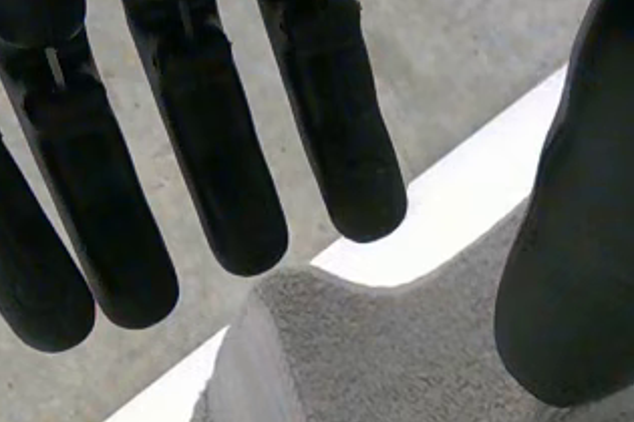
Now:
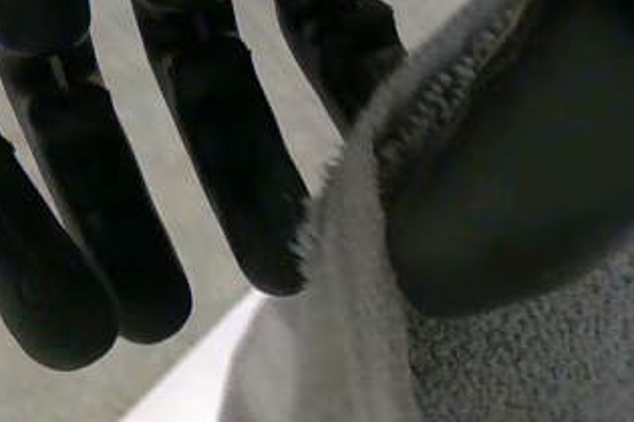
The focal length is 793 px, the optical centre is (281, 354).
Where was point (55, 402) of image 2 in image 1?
[19, 402]
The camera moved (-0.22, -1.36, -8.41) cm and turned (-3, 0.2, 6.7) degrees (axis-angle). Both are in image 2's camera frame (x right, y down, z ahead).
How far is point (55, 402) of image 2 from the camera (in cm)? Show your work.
Match in image 1: (19, 402)
Lens distortion: small
Without the rotation = (19, 402) rotated by (3, -0.2, -6.7) degrees = (22, 391)
Parallax in x = 22 − 55 = -33 px
Pixels from centre = 22 − 281 = -259 px
Depth = (focal length × move right − pixels from centre × move ahead) / parallax = (793 × (-0.22) − (-259) × (-8.41)) / (-33) = (-174.46 − 2178.19) / (-33) = -2352.65 / (-33) = 71.3 cm
